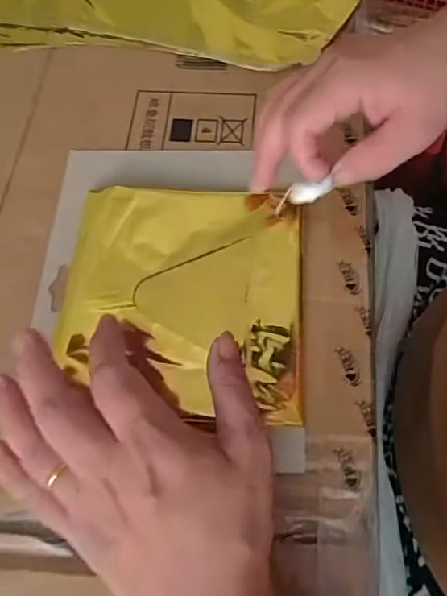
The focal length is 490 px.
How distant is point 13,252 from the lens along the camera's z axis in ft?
1.147

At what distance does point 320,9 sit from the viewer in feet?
1.137

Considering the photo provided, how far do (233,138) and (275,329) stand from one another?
5.28 inches

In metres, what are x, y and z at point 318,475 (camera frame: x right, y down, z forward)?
(0.054, 0.089, 0.298)

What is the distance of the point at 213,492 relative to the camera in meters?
0.248

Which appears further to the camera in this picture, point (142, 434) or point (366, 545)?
point (366, 545)

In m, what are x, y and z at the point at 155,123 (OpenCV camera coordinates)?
(-0.051, -0.128, 0.347)

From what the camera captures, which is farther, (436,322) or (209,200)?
(436,322)

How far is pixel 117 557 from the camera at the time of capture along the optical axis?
0.852ft

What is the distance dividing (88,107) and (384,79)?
234 millimetres

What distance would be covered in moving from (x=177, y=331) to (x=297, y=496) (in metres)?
0.108

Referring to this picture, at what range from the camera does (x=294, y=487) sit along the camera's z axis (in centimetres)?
29.8

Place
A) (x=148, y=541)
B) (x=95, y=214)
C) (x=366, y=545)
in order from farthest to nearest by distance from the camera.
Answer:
(x=95, y=214) → (x=366, y=545) → (x=148, y=541)

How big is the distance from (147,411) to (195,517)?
47 mm

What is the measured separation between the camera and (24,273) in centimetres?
34.6

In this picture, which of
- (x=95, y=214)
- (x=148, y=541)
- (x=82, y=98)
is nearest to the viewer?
(x=148, y=541)

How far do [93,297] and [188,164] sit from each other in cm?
10.3

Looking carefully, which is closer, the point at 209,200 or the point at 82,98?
the point at 209,200

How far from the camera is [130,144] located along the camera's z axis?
0.347 meters

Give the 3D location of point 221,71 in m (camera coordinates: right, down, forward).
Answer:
(-0.004, -0.173, 0.348)

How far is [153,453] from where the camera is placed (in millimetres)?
249

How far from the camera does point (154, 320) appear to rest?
12.34 inches

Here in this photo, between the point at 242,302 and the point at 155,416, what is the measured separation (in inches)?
3.39
